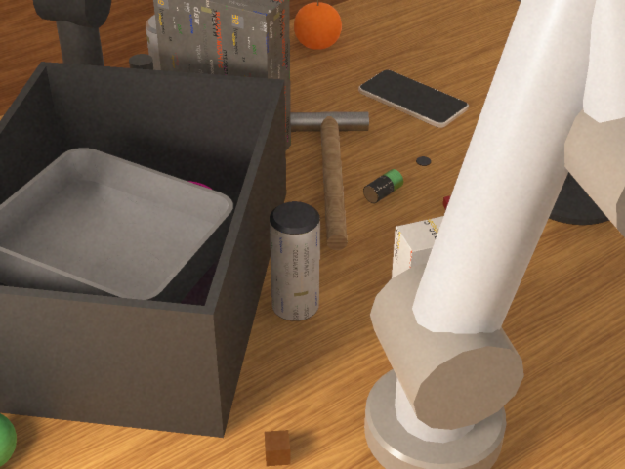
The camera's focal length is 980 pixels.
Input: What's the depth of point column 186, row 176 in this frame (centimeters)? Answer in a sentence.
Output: The depth of point column 186, row 176 is 126 centimetres.
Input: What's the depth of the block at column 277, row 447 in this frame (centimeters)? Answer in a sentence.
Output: The depth of the block at column 277, row 447 is 93 centimetres.
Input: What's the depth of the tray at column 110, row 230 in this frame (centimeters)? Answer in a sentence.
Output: The depth of the tray at column 110, row 230 is 106 centimetres.
